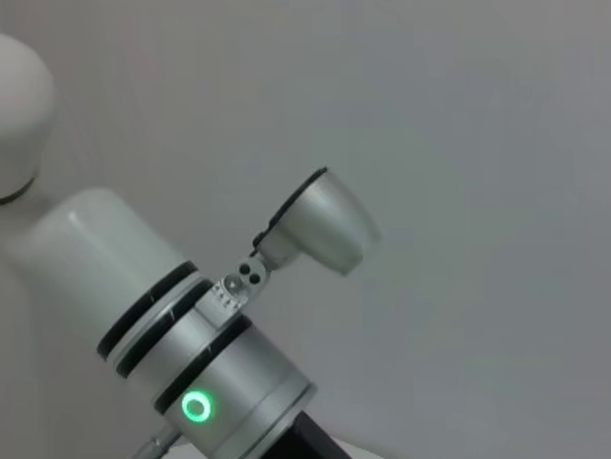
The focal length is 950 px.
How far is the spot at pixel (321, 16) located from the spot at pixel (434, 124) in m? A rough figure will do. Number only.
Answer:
0.16
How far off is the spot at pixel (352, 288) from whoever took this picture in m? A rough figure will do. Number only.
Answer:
0.80
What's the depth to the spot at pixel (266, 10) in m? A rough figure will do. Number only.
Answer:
0.86
